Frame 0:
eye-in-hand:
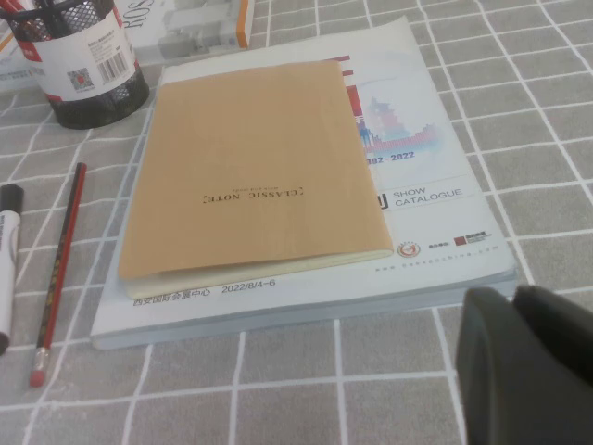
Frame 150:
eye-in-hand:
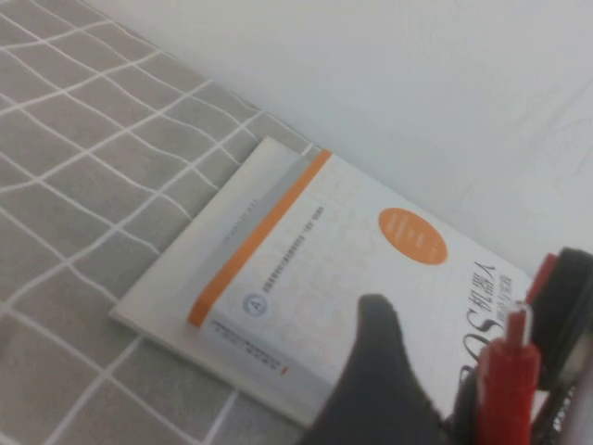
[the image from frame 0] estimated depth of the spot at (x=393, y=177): 33.2cm
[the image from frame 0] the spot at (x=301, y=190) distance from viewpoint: 32.2cm
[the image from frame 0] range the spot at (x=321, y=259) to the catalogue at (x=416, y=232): 5.3cm
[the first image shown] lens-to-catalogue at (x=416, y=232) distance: 29.6cm
